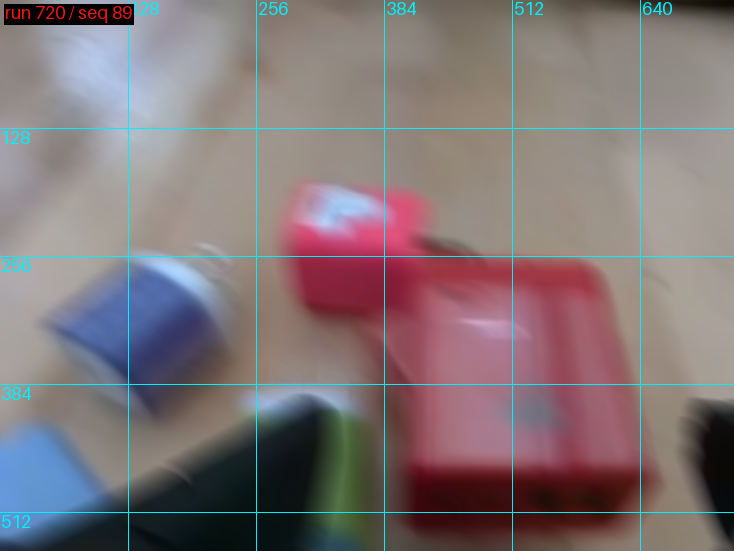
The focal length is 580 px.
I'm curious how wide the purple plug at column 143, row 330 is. Around 43 millimeters.
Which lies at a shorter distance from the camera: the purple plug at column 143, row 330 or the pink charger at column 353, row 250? The purple plug.
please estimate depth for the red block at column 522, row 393 Around 114 millimeters.
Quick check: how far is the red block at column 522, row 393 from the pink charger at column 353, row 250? Around 83 millimeters.
